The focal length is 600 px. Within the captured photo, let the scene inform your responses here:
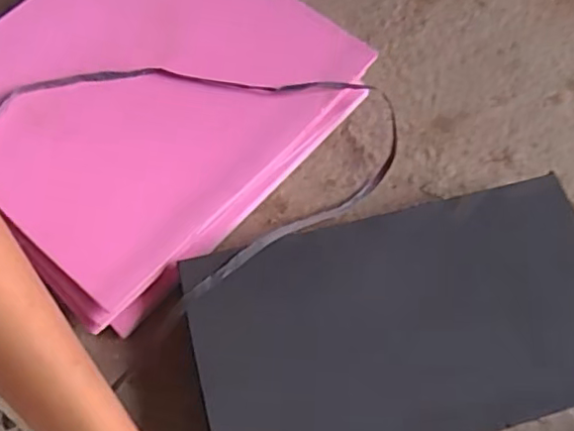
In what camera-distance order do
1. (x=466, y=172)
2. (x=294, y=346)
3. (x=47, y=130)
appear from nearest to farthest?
(x=294, y=346), (x=47, y=130), (x=466, y=172)

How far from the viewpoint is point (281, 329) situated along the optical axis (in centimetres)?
39.9

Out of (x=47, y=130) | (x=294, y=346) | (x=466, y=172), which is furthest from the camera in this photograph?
(x=466, y=172)

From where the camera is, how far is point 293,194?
488mm

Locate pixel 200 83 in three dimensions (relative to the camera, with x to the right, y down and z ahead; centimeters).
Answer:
(-6.9, -10.4, 46.4)

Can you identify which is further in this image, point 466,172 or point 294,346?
point 466,172

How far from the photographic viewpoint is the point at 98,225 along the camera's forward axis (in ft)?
1.363

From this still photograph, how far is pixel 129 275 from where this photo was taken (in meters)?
0.402

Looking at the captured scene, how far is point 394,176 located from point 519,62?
0.168 m

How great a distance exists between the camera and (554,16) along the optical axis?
570 millimetres

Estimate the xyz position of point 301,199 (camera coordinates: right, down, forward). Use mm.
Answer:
(11, -14, 486)

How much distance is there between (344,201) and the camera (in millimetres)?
482

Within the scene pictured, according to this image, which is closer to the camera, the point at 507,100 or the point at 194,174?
the point at 194,174

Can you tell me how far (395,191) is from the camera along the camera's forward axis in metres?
0.494

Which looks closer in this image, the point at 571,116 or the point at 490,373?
the point at 490,373

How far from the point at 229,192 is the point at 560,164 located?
279mm

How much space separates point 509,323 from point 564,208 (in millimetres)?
95

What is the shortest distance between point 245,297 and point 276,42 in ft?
0.733

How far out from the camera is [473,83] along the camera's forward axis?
0.535 meters

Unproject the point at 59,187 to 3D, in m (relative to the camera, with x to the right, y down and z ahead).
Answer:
(-0.164, -0.020, 0.422)

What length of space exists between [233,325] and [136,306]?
0.075m

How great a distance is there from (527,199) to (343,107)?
0.152 m

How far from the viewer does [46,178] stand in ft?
1.383
